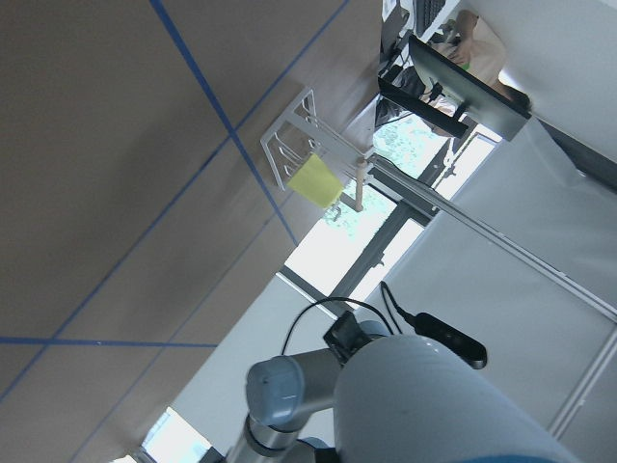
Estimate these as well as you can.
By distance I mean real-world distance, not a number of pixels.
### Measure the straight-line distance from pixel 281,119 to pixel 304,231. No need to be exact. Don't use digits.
Six hundred forty-six millimetres

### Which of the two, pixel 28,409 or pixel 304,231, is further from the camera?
Pixel 304,231

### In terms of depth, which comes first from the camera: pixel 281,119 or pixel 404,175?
Pixel 281,119

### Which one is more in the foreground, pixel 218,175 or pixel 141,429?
Pixel 218,175

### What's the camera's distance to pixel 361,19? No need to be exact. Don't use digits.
Eight hundred fourteen millimetres

